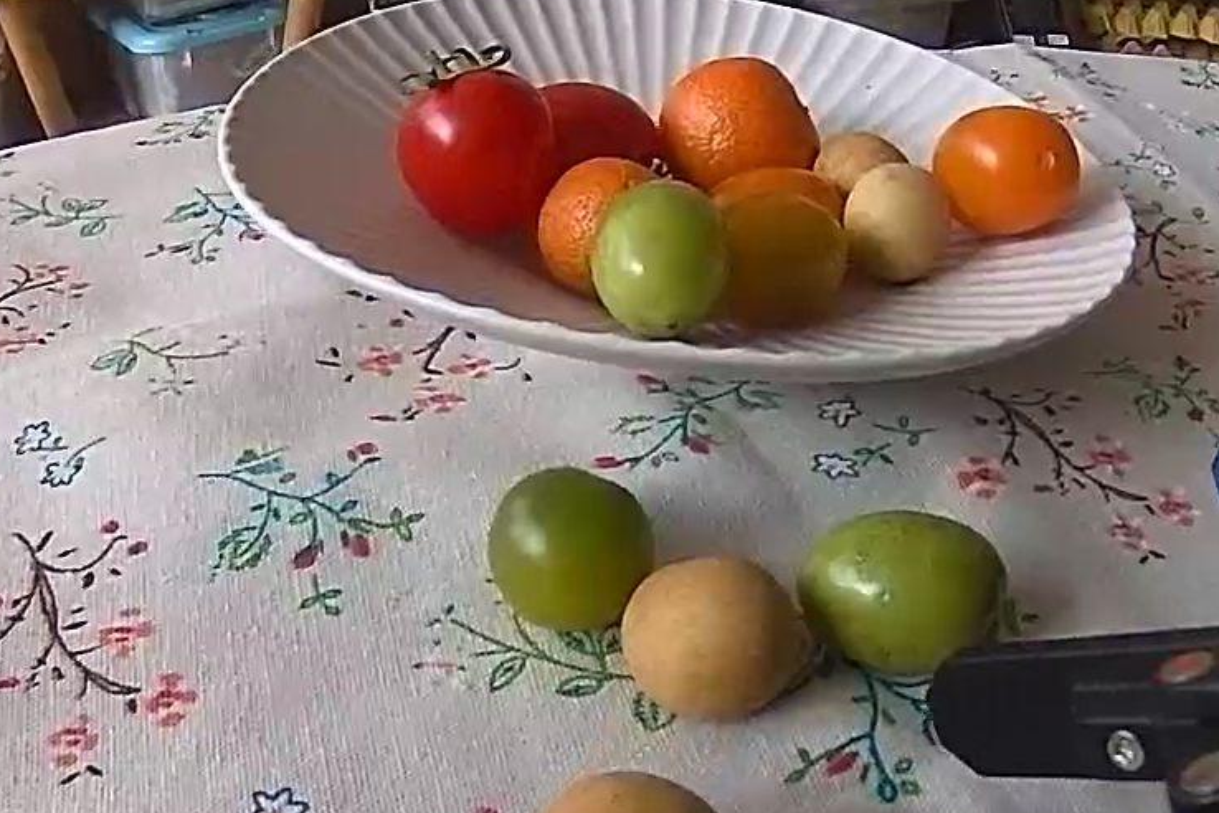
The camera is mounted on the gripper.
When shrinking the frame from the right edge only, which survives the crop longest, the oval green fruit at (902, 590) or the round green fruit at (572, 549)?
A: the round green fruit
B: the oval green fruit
A
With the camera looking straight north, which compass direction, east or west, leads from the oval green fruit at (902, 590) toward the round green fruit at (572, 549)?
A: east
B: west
B
